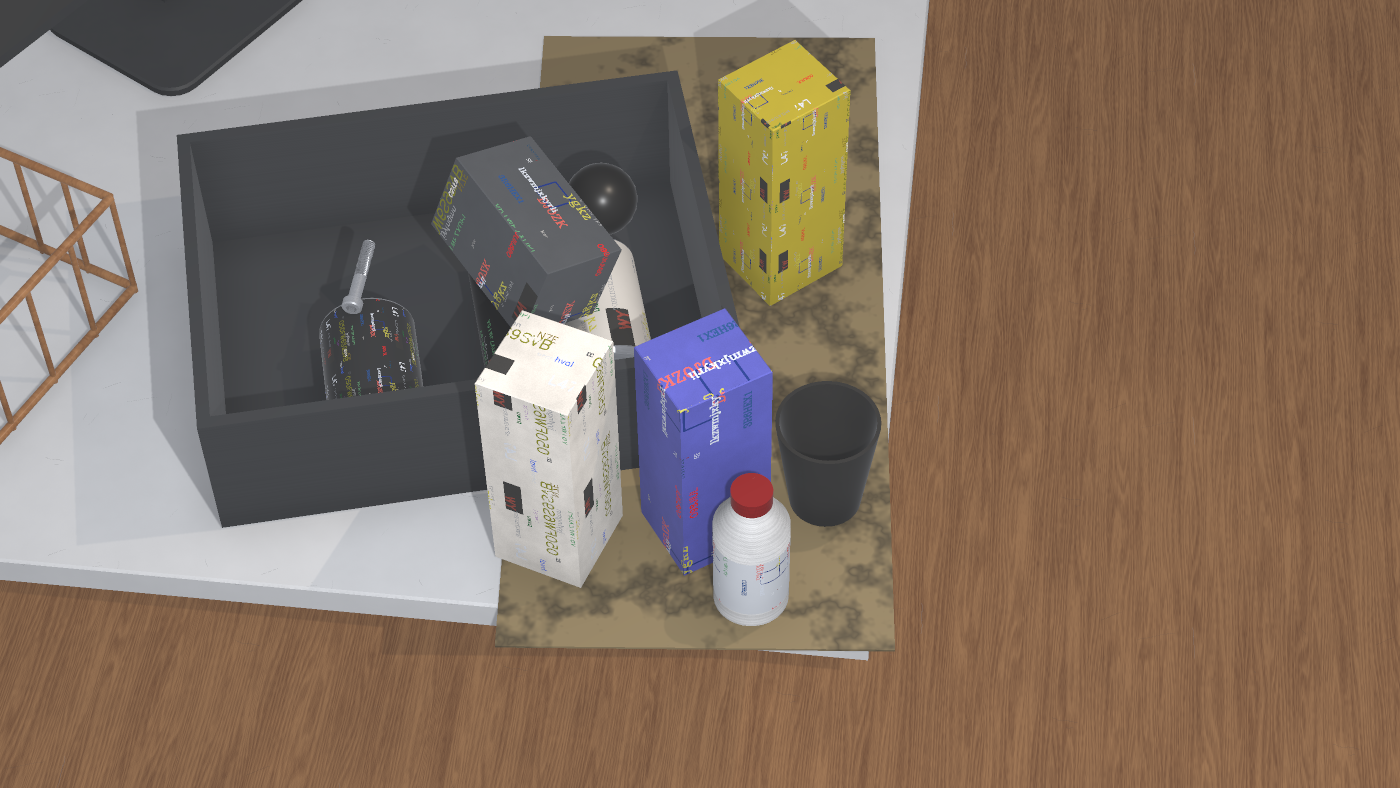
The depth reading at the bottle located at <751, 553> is 1.9 m.
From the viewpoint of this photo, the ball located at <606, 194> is 2.0 m away.
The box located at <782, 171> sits 2.0 m from the camera.
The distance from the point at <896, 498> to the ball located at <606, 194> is 1.0 m.
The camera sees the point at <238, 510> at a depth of 2.0 m.
